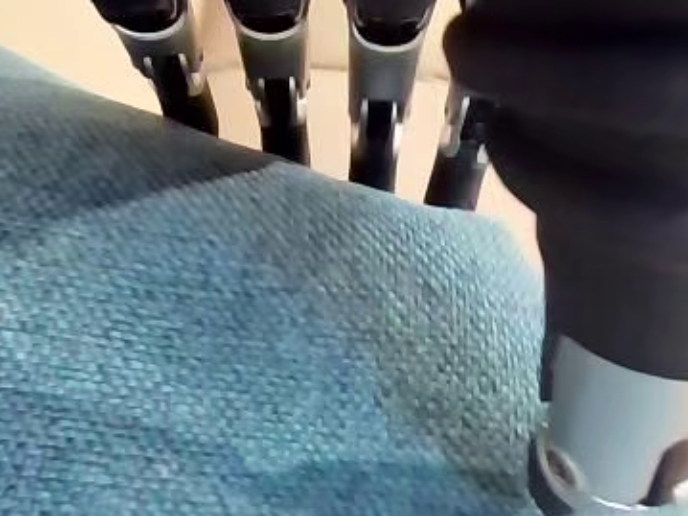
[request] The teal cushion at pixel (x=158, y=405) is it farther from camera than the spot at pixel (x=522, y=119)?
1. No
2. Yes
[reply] 2. Yes
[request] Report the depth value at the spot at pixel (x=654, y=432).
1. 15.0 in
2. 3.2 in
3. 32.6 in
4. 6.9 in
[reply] 2. 3.2 in
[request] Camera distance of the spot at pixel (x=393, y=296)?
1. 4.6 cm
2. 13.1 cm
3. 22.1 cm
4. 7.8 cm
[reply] 2. 13.1 cm
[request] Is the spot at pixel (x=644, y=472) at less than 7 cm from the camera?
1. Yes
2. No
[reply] 2. No
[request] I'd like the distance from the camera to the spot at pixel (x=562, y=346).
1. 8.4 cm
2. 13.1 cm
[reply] 1. 8.4 cm
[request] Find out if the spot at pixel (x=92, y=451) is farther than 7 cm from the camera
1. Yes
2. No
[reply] 1. Yes
